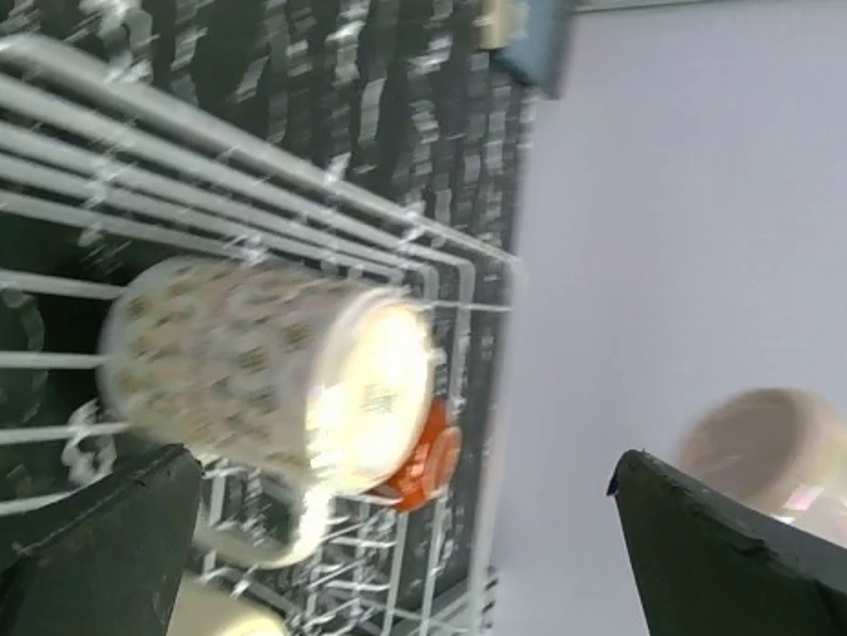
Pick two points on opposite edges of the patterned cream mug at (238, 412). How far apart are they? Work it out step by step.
Physical size: about 14.5 cm
Edges: (104, 401), (421, 429)
Size in the image = sqrt((421 - 104)^2 + (429 - 401)^2) = 318 px
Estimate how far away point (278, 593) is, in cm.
48.4
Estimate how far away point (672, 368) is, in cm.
83.7
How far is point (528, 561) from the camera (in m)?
0.920
